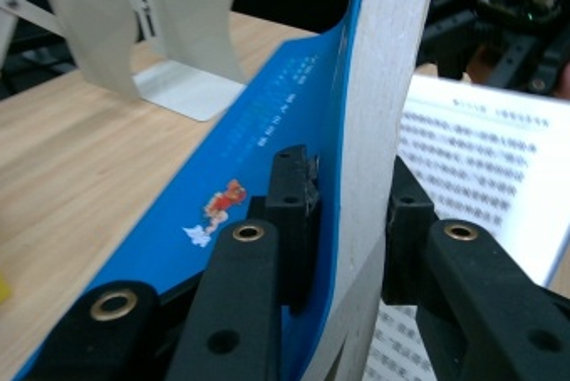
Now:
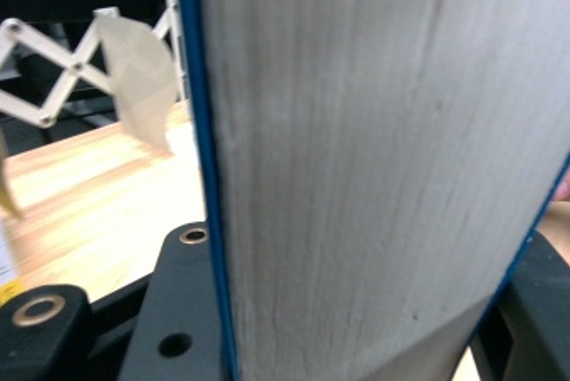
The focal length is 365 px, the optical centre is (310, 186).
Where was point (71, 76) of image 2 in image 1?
[7, 16]
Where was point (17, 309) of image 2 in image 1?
on the gripper
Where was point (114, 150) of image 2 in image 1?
[79, 101]
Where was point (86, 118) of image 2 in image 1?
[53, 67]
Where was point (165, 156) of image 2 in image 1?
[136, 104]
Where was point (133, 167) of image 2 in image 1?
[102, 119]
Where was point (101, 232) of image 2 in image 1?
[75, 195]
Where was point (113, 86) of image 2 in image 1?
[61, 26]
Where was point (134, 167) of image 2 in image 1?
[104, 119]
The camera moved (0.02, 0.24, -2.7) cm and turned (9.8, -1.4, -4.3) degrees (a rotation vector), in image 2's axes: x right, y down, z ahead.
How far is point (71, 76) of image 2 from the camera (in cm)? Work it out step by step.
Match in image 1: (7, 16)
Lens distortion: small
Corrected for the turn = (7, 16) rotated by (-9.8, 1.4, 4.3) degrees = (51, 70)
Disparity in x = 51 - 71 = -20 px
Pixels from centre = 51 - 310 = -259 px
Depth = (focal length · move right - pixels from centre · move ahead) / disparity = (365 · 0.02 - (-259) · (-2.7)) / (-20) = (7.3 - 699.3) / (-20) = -692 / (-20) = 34.6 cm
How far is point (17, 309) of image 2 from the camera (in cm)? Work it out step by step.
Match in image 1: it moves with the camera, so can't triangulate
Depth by eye ≈ 5.8 cm
